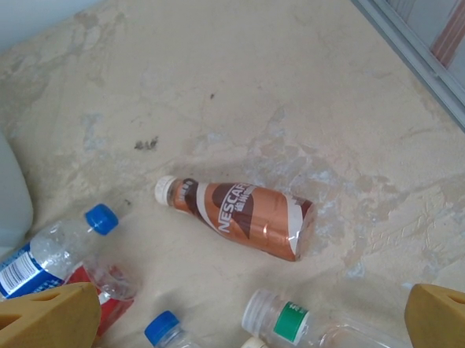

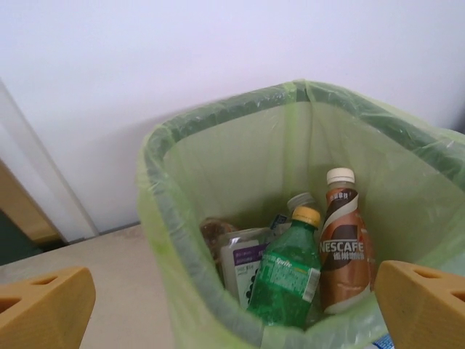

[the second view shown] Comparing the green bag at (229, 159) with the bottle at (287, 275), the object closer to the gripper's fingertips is the bottle.
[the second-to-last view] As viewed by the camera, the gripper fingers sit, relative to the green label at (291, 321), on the left.
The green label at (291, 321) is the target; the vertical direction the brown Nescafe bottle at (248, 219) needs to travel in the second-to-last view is down.
